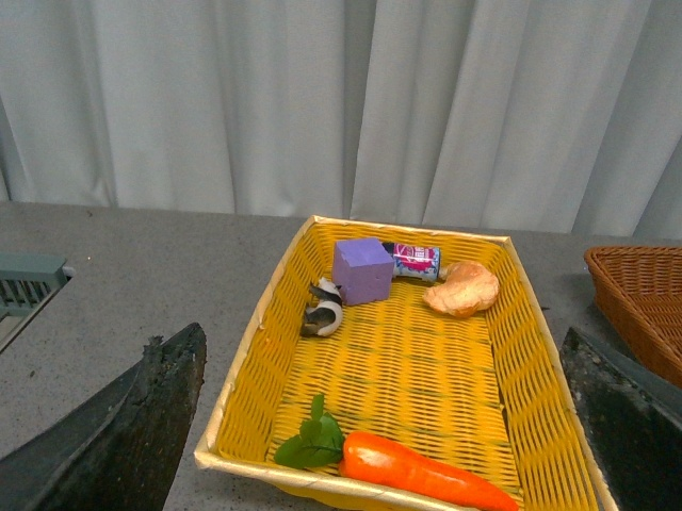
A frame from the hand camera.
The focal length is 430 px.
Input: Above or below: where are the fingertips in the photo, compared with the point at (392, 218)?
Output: In the photo, the fingertips are below the point at (392, 218).
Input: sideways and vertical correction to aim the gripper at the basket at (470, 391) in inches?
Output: Translate 4.8 inches right and 10.3 inches down.
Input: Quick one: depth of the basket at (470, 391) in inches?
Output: Approximately 17.0 inches.
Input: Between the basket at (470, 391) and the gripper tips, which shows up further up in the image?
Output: In the image, the gripper tips appear further up.
